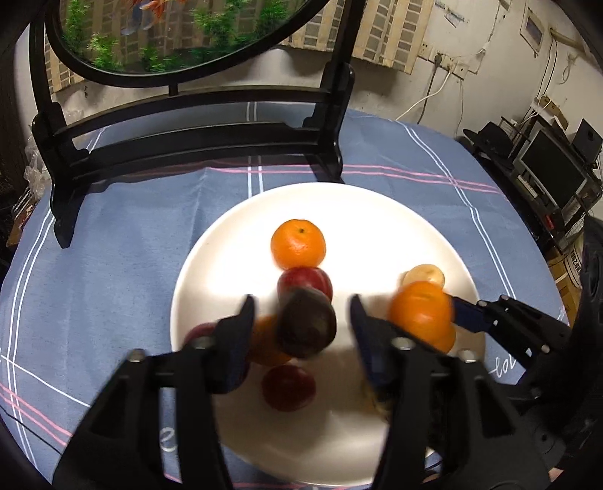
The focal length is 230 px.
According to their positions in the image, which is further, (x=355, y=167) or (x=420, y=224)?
(x=355, y=167)

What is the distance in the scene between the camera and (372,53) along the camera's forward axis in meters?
0.54

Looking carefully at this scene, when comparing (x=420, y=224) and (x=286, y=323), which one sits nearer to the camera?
(x=286, y=323)

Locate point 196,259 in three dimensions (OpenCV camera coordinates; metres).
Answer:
(-0.076, 0.015, 0.157)

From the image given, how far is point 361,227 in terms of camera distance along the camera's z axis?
22.3 centimetres

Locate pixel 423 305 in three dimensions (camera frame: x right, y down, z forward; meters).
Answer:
(0.069, 0.038, 0.114)

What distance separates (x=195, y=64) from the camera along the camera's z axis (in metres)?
0.15

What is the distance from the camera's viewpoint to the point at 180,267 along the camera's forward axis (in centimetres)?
17.2

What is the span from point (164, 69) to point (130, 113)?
5.7 cm

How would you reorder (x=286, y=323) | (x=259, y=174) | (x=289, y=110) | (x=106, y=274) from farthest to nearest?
(x=289, y=110)
(x=259, y=174)
(x=106, y=274)
(x=286, y=323)

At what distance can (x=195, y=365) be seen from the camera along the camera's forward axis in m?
0.06

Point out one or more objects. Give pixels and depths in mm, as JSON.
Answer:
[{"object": "dark fruit", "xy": [307, 323], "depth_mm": 103}]

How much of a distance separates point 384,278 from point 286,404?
0.455ft

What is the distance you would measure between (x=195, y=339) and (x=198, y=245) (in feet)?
0.32

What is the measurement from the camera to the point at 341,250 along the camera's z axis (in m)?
0.21

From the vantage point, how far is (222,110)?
35.2 cm

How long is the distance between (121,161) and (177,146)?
76mm

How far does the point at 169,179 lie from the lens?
243mm
